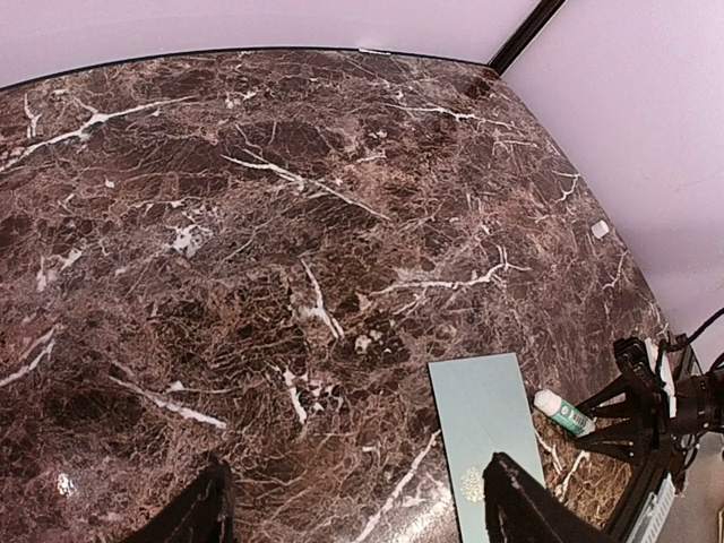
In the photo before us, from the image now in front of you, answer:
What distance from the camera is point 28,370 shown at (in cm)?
18.8

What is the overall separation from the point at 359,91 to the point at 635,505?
2.123 ft

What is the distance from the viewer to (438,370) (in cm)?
31.6

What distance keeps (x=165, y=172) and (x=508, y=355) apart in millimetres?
359

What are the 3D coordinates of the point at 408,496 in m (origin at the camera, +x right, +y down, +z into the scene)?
(0.042, 0.167, 0.257)

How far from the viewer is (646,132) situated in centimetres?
56.7

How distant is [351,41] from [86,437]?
594mm

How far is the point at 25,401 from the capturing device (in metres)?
0.179

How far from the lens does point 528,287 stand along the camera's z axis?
42.0 cm

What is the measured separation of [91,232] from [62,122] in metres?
0.132

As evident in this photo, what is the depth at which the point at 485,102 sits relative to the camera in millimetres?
608

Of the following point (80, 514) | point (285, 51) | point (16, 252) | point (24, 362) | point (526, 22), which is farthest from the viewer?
point (526, 22)

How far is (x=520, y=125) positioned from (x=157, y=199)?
24.18 inches

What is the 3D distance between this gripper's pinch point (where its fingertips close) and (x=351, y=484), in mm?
181

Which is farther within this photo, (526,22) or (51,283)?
(526,22)

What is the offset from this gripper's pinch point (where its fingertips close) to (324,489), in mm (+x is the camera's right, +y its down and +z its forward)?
(-22, 94, 145)

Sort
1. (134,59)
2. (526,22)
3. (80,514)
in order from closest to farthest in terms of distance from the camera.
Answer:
1. (80,514)
2. (134,59)
3. (526,22)

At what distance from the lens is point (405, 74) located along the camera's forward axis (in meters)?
0.535

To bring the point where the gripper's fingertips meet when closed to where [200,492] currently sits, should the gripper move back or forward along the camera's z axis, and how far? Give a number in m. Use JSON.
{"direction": "back", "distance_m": 0.020}

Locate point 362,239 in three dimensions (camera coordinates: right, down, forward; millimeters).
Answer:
(9, -31, 349)

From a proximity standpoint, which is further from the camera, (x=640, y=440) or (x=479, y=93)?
(x=479, y=93)

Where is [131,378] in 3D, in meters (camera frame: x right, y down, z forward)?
(-0.144, 0.069, 0.219)

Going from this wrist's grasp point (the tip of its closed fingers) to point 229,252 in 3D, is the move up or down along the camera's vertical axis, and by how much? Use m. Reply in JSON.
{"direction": "up", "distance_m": 0.070}

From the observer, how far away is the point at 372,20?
50.5cm

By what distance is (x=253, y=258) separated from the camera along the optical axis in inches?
11.70

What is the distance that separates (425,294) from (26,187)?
36.5 centimetres

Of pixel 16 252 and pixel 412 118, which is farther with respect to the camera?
pixel 412 118
